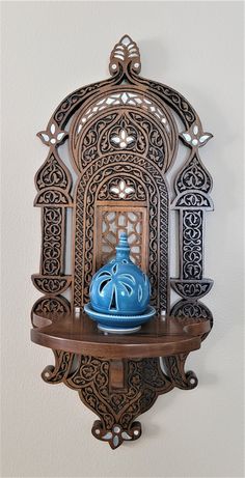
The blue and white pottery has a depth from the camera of 711 millimeters.
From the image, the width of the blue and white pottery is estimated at 91 millimeters.
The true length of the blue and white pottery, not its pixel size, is 150 millimeters.
